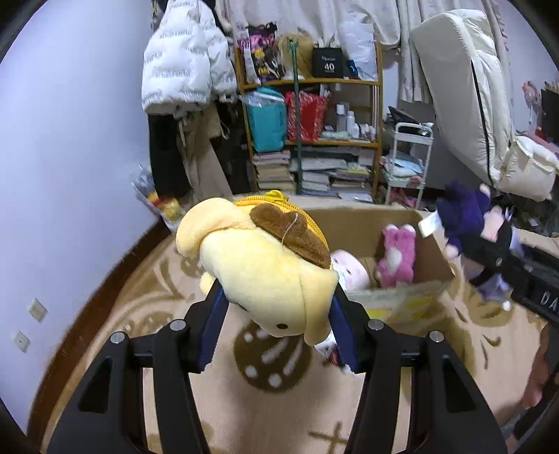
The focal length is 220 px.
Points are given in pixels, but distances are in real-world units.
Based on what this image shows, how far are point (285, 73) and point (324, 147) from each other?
44.5 centimetres

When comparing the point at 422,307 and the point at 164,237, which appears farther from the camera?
the point at 164,237

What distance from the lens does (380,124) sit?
86.0 cm

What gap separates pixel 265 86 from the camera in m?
0.882

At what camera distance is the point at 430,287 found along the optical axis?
0.202 meters

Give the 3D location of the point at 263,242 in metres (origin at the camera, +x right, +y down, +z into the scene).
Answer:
(-0.006, 0.006, 0.099)

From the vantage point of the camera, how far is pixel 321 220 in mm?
324

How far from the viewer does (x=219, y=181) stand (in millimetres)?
1129

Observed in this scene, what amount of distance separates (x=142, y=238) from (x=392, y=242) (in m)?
1.263

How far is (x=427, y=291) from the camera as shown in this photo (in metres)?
0.206

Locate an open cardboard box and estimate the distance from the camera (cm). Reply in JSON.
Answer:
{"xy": [363, 224], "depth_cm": 32.3}

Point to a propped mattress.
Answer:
(461,87)

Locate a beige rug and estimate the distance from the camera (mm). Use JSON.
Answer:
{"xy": [273, 405], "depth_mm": 202}

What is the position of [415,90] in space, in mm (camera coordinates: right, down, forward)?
(729, -721, 776)

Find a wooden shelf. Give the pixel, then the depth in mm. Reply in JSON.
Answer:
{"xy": [314, 140], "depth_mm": 1005}

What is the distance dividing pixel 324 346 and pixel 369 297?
106 mm

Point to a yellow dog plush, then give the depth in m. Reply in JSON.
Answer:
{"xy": [266, 269], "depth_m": 0.094}

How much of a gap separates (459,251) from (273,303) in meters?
0.205

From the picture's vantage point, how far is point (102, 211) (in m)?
0.822

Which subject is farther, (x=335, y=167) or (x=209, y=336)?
(x=335, y=167)

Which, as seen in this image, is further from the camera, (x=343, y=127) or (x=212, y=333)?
(x=343, y=127)

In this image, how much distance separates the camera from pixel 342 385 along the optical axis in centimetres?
21.3

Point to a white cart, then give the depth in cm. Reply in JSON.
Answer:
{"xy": [409, 157], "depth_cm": 92.9}
